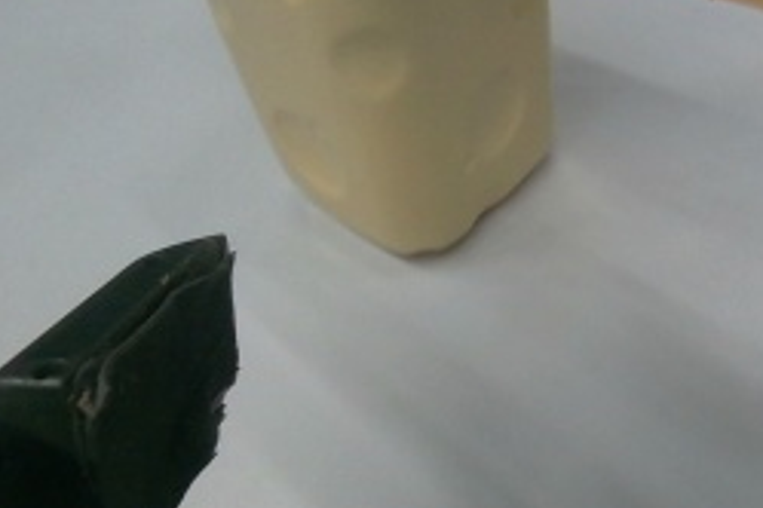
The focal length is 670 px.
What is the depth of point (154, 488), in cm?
7.0
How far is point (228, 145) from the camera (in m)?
0.289
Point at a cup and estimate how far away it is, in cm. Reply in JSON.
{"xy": [390, 53], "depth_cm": 16.4}
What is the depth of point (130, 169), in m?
0.288
